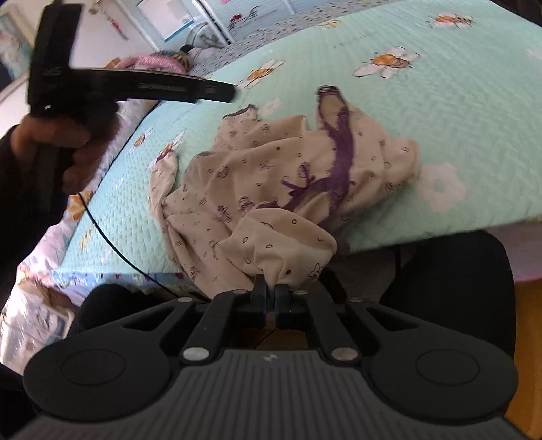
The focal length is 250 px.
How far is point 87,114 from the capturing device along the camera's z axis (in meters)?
0.14

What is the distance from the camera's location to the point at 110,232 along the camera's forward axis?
1.639 ft

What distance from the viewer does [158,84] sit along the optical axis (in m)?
0.16

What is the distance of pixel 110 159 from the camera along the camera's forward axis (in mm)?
937

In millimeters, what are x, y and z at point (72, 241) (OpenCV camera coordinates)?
(-693, 67, 666)

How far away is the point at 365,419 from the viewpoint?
0.113 feet

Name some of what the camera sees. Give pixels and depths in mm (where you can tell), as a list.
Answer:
- cream pyjama garment (271, 176): 212 mm
- long floral bolster (51, 257)
- green bee-print bedspread (440, 112): 226 mm

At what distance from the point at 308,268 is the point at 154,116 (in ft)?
3.86

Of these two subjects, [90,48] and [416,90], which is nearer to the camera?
[416,90]

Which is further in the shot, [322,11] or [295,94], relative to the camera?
[322,11]

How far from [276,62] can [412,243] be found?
2.085ft

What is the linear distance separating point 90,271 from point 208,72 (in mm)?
1071

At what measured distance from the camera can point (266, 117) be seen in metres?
0.41

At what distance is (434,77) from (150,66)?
1524mm

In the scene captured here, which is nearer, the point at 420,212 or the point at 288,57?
the point at 420,212

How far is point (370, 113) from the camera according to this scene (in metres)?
0.28

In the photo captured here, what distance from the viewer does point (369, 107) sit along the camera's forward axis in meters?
0.29

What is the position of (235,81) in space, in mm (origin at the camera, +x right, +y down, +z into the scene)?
(-116, -423, 670)
